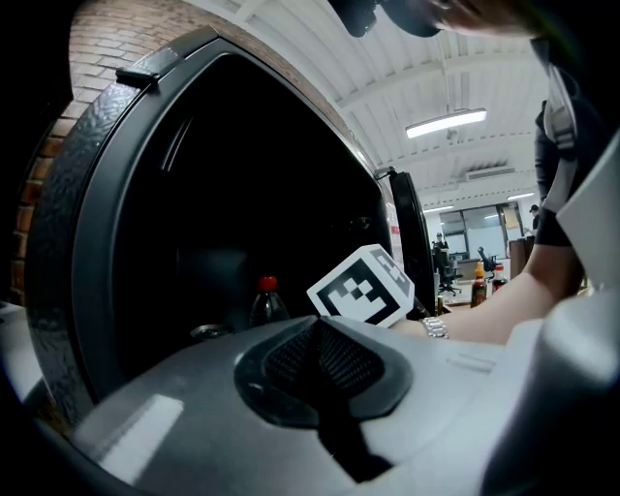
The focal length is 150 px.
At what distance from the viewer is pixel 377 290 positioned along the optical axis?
0.11 metres

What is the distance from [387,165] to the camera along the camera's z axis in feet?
8.64

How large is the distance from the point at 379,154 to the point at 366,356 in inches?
126.10

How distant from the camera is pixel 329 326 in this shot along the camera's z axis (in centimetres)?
9.0

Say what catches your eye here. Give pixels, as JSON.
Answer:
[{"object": "lit strip light", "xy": [445, 122]}, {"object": "white ribbed ceiling", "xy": [466, 69]}, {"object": "fridge", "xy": [91, 213]}]

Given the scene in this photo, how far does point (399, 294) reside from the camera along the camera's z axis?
0.321 ft

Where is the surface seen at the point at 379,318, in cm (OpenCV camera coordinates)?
(5.0, 5.5, 9.9)

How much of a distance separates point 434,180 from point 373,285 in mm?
4488

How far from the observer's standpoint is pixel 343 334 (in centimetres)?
7.8

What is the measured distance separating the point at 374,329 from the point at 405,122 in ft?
9.26

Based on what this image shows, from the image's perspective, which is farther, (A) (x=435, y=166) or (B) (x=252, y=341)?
(A) (x=435, y=166)

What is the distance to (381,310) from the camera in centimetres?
10.0

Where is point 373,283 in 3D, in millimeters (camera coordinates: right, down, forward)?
(47, 30, 108)

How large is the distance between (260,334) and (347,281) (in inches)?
3.01

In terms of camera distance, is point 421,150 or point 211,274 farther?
point 421,150

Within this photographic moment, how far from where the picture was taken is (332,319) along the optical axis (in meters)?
0.10

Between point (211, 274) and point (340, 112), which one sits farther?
point (340, 112)

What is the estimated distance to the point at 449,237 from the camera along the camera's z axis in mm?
3329
